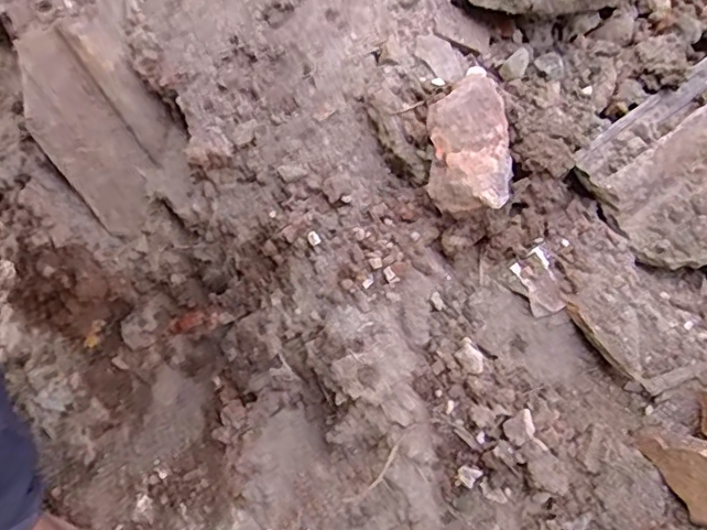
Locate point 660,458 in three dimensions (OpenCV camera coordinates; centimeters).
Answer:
(25.3, 16.0, 48.0)

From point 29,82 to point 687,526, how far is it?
66.3cm

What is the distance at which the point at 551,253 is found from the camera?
50.6 centimetres

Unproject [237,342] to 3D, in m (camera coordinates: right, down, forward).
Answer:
(-0.100, 0.069, 0.556)

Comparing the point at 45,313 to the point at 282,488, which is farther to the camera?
the point at 45,313

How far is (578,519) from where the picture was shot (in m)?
0.487

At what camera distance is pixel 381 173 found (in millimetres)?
522

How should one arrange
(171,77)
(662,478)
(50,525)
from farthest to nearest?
1. (50,525)
2. (171,77)
3. (662,478)

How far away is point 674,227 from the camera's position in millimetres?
526

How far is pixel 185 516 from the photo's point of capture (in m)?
0.606

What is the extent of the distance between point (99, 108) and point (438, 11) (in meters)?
0.310

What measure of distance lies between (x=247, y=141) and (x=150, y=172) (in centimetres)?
11.4

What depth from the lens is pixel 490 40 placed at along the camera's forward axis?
522 mm

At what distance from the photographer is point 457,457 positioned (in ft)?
1.675

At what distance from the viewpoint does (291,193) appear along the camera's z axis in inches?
20.51

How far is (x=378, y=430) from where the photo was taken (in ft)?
1.687

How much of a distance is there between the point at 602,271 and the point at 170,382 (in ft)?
1.418

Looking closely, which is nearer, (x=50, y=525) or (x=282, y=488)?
(x=282, y=488)

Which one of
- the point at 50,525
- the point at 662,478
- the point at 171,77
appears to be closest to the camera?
the point at 662,478

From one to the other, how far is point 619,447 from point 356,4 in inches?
16.83

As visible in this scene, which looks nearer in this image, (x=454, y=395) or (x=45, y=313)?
(x=454, y=395)

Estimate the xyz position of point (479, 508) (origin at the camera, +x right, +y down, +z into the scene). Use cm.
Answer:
(10.7, 20.5, 50.4)

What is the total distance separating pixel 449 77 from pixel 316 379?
0.272 m
